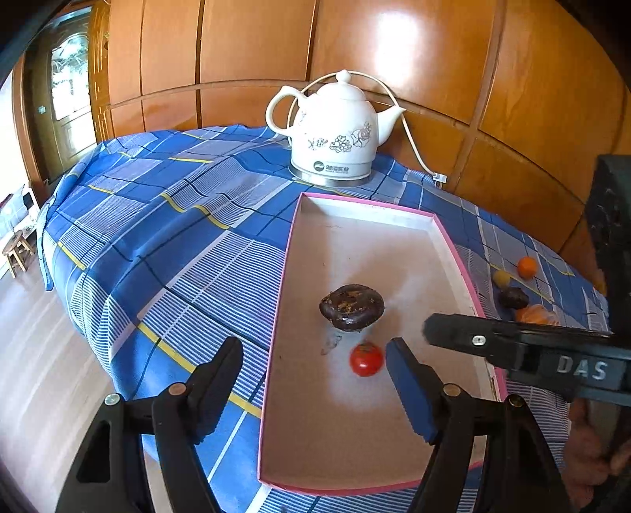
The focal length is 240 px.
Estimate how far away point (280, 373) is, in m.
0.168
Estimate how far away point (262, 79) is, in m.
0.467
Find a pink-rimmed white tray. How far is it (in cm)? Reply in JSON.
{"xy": [336, 431], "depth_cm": 14.2}
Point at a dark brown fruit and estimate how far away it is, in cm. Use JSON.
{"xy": [351, 307], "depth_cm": 17.9}
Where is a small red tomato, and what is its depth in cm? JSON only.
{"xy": [366, 357], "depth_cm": 15.5}
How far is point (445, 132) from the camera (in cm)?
39.9
